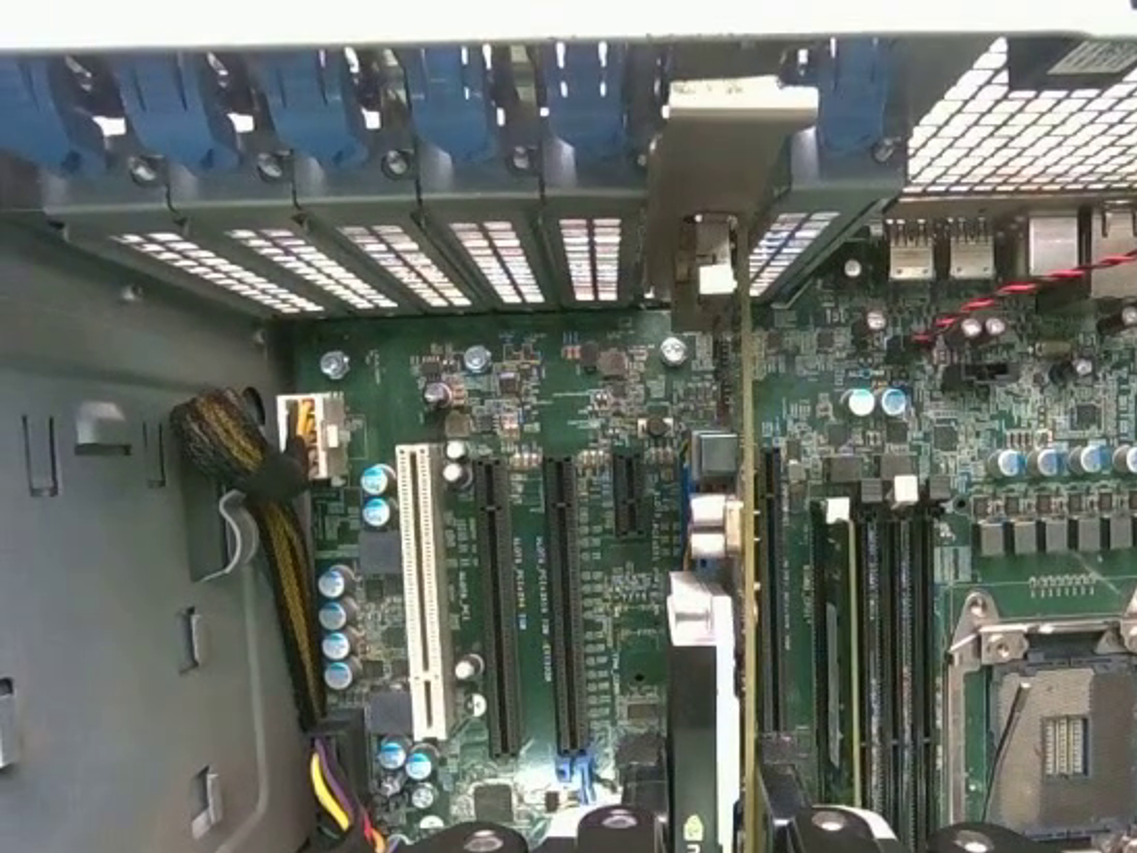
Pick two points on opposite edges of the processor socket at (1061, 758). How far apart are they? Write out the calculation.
True size ~ 7.2 cm
Opposite edges: (1061, 618), (1061, 835)
Apparent size = 835 - 618 = 217 px
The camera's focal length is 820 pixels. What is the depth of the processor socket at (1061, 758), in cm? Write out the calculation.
Distance = focal length * true size / apparent size = 820 * 7.2 / 217 = 27.2 cm
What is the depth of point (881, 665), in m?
0.254
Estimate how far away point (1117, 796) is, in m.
0.262
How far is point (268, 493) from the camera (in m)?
0.185
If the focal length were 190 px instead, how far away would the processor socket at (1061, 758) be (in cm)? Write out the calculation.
Distance = focal length * true size / apparent size = 190 * 7.2 / 217 = 6.3 cm
